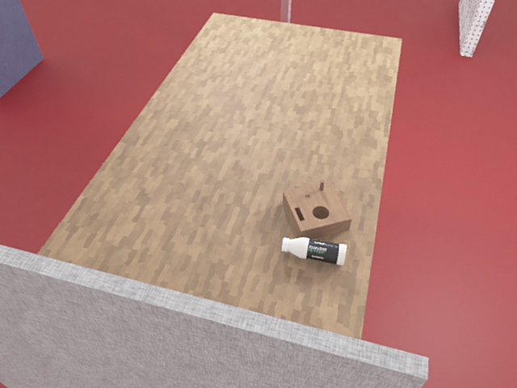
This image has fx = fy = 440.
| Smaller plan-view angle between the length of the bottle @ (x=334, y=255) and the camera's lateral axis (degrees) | 12 |
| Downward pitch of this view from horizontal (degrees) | 49 |
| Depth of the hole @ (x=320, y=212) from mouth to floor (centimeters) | 3.1 |
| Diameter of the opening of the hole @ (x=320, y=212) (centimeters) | 4.1 |
